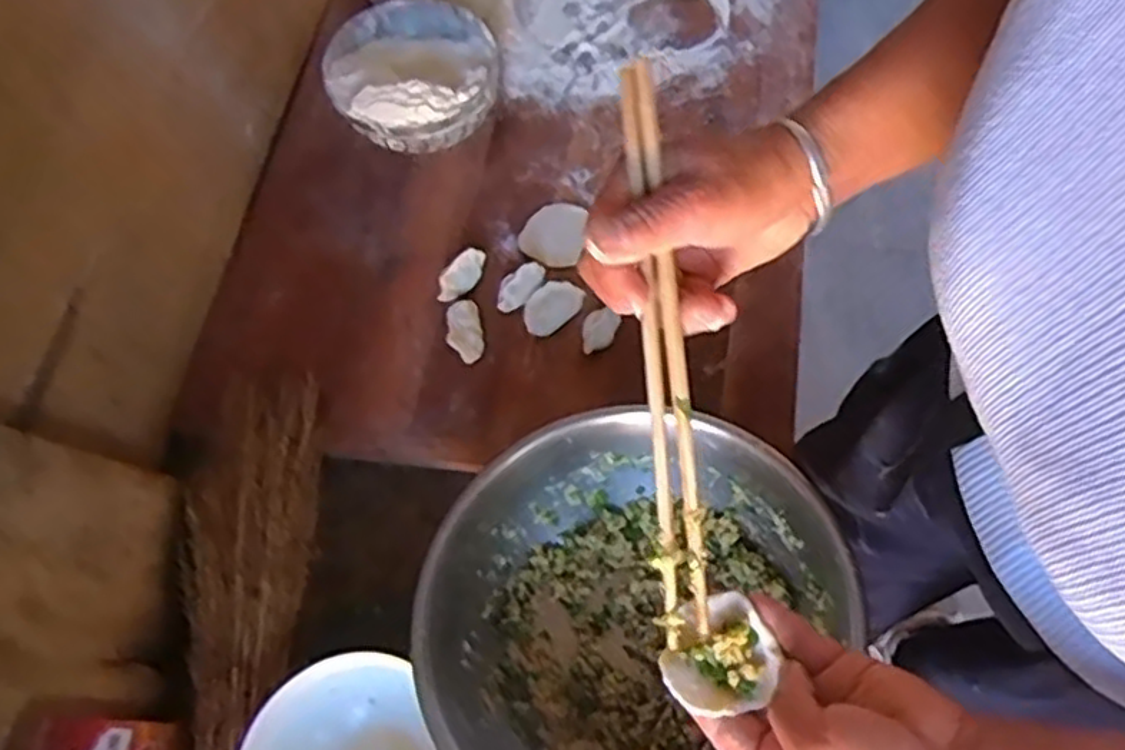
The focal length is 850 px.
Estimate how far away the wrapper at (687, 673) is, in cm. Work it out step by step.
Edge pixels: (722, 592), (721, 718)
True size ≈ 6.1 cm
Apparent size = √((722 - 721)² + (718 - 592)²) = 126 px
Distance from the camera = focal length · true size / apparent size = 850 · 6.1 / 126 = 41.2 cm
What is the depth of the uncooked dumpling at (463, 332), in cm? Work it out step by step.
Edge pixels: (459, 300), (468, 364)
True size ≈ 5.2 cm
Apparent size = √((468 - 459)² + (364 - 300)²) = 65 px
Distance from the camera = focal length · true size / apparent size = 850 · 5.2 / 65 = 68.0 cm
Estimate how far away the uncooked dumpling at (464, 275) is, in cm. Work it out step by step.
Edge pixels: (484, 251), (438, 300)
True size ≈ 5.5 cm
Apparent size = √((484 - 438)² + (300 - 251)²) = 67 px
Distance from the camera = focal length · true size / apparent size = 850 · 5.5 / 67 = 69.8 cm
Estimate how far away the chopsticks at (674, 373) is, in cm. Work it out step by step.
Edge pixels: (645, 59), (696, 628)
True size ≈ 25.7 cm
Apparent size = √((696 - 645)² + (628 - 59)²) = 571 px
Distance from the camera = focal length · true size / apparent size = 850 · 25.7 / 571 = 38.3 cm
